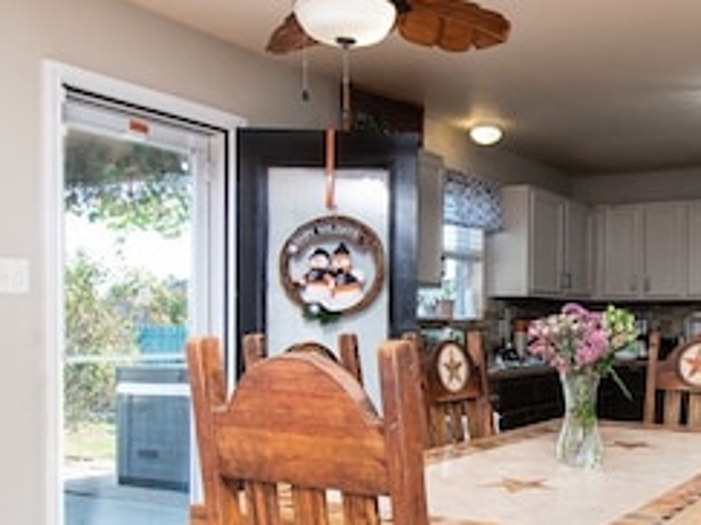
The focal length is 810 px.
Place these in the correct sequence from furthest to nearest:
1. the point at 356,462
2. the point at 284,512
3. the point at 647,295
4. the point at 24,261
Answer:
the point at 647,295 → the point at 24,261 → the point at 284,512 → the point at 356,462

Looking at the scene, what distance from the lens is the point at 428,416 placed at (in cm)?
263

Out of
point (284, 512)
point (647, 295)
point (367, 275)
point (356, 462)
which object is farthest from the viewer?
point (647, 295)

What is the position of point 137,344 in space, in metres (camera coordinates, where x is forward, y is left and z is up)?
(3.71, 0.87, -0.37)

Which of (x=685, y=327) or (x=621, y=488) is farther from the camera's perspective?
(x=685, y=327)

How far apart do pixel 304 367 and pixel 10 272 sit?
2191 millimetres

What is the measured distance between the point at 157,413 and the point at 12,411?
0.80 metres

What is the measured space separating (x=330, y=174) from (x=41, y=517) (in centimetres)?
182

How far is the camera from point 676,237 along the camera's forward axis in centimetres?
585

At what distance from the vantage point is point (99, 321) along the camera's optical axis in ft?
11.7

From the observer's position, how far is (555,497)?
1705 mm

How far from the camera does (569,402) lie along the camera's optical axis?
7.07 ft

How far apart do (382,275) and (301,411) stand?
2611 mm

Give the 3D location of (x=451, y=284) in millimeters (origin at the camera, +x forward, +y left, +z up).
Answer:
(5430, -702, -154)

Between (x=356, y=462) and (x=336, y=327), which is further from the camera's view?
(x=336, y=327)

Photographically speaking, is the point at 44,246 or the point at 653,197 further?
the point at 653,197

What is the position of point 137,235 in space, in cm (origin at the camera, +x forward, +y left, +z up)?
(374, 86, 10)

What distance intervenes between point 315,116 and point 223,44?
0.63 metres

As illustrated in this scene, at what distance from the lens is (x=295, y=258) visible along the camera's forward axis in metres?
3.89

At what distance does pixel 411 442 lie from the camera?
44.4 inches

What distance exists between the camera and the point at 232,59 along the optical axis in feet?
13.0

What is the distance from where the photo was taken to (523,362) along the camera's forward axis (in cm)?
538

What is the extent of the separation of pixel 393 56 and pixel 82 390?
2.04 m
